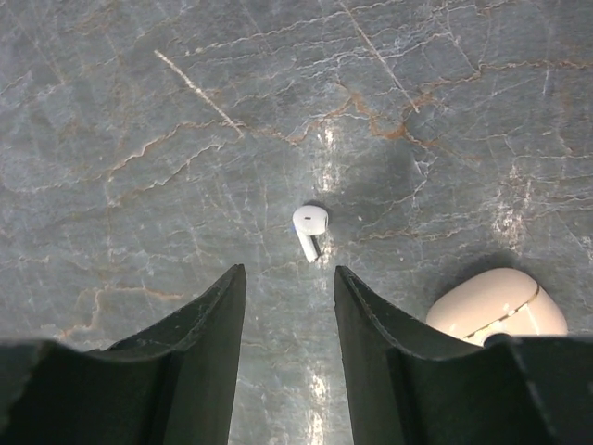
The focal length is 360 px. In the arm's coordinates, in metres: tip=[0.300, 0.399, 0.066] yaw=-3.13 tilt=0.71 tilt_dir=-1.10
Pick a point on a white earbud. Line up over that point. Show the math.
White earbud: at (309, 218)
Spot straight below the gripper: (324, 240)
Gap right in the picture ≈ -0.005 m
Gap up in the picture ≈ 0.014 m
Picture right, in the arm's axes = (cos(yaw), sin(yaw)) = (cos(-3.13), sin(-3.13)) = (-1.000, -0.012)
Picture up, in the arm's axes = (-sin(yaw), cos(yaw)) = (0.012, -1.000)
Move = gap right × picture right + gap up × picture up = -0.005 × (-1.000, -0.012) + 0.014 × (0.012, -1.000) = (0.005, -0.014) m
Target = tip + move = (0.300, 0.399) + (0.005, -0.014) = (0.305, 0.385) m
Length of the move = √(0.005² + (-0.014)²) = 0.015 m
Lined up before the move (within 0.02 m)? 0.015 < 0.02, so yes
